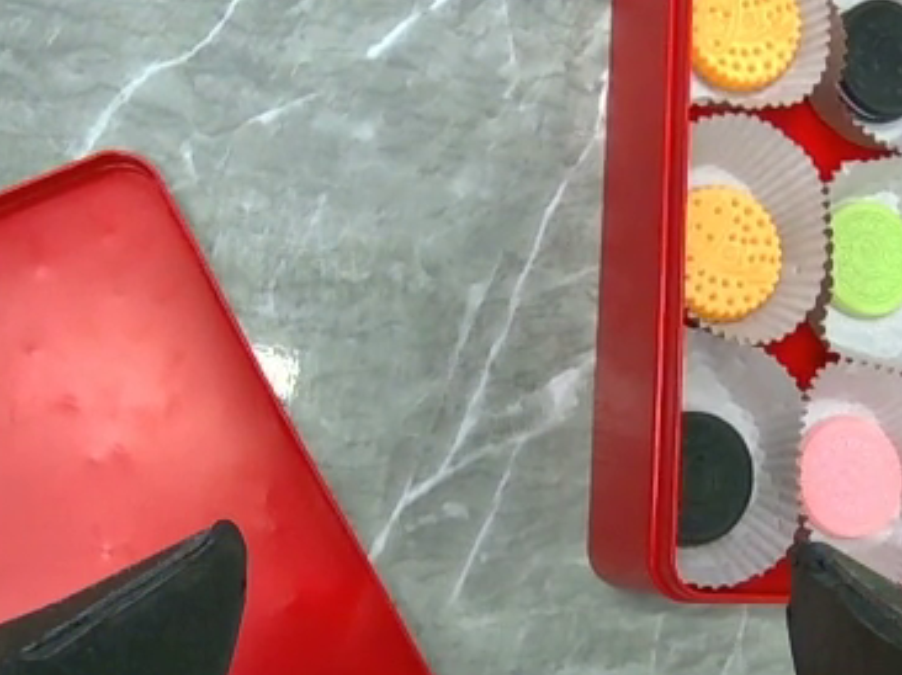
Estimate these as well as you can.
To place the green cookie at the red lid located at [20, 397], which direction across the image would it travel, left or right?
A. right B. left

B. left

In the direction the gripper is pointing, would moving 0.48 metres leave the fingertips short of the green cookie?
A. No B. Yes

A. No

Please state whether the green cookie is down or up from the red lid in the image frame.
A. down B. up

B. up

